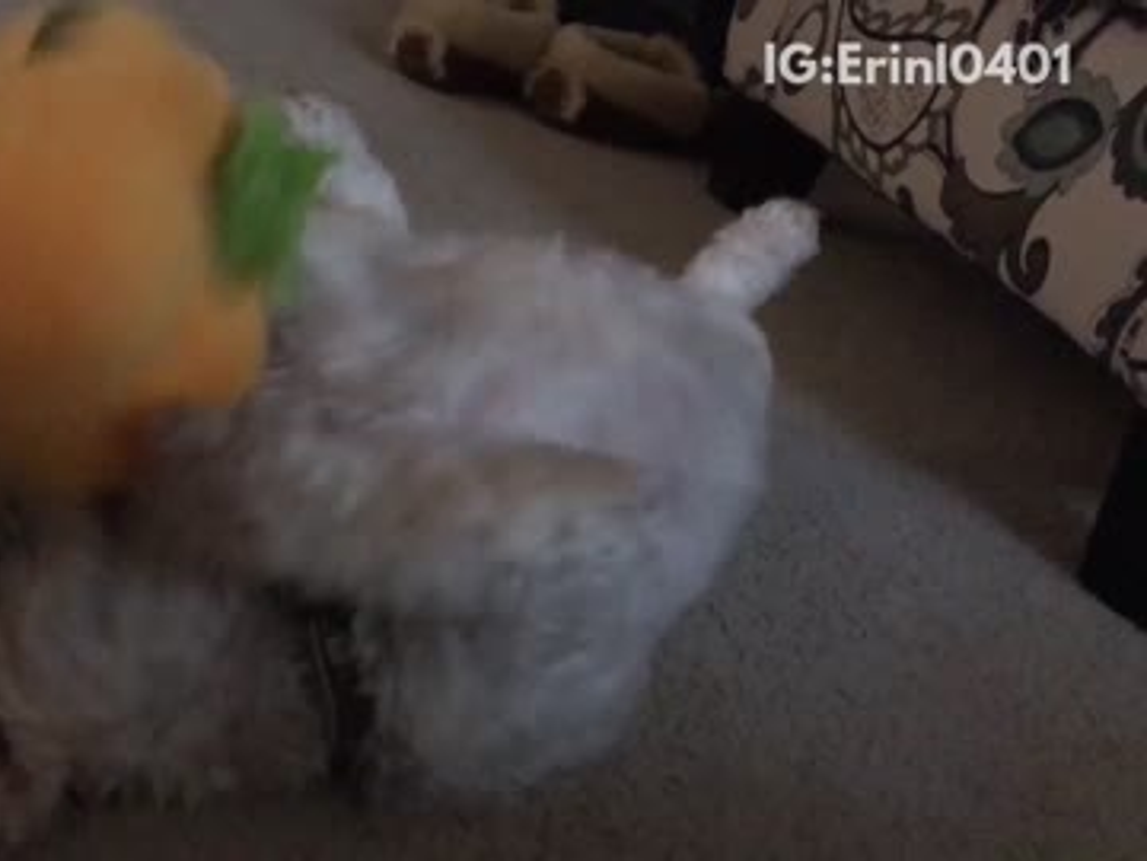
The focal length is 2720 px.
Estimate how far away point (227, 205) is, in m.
0.827
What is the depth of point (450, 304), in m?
0.925
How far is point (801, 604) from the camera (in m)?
1.087
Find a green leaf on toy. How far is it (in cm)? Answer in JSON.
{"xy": [266, 202], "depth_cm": 84.0}
